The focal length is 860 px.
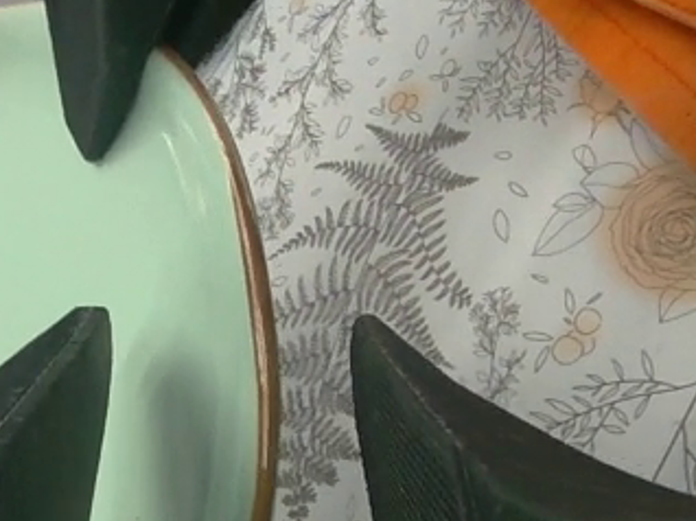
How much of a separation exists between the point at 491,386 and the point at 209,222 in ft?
0.530

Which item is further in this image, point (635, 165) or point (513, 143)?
point (513, 143)

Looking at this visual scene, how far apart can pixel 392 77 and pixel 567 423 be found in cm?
15.6

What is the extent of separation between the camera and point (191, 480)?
0.452 feet

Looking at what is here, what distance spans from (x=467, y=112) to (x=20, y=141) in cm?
18.0

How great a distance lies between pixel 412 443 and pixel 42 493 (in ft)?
0.143

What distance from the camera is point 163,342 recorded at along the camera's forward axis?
6.01 inches

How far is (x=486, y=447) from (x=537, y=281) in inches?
7.90

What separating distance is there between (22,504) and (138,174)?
0.279 feet

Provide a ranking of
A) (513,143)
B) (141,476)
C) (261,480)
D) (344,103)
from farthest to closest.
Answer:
(344,103)
(513,143)
(141,476)
(261,480)

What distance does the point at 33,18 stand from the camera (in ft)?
0.604

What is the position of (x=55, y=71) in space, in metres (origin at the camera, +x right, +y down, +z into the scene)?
(-0.059, -0.038, 0.167)

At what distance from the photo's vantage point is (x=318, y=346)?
0.330 meters

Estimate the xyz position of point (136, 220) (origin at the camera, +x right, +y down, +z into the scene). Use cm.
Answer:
(-4.1, -0.8, 16.4)

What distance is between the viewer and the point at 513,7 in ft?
1.064

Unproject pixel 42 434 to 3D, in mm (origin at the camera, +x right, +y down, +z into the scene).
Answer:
(-36, 21, 98)

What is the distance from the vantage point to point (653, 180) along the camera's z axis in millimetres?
272

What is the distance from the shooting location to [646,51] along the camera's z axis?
0.817 feet

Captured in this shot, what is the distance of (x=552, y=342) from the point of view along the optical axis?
27.5 centimetres

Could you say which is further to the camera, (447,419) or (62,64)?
(62,64)

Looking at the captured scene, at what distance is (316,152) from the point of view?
0.364 metres

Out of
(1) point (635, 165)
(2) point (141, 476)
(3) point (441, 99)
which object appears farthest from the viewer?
(3) point (441, 99)

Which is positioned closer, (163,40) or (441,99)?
(163,40)
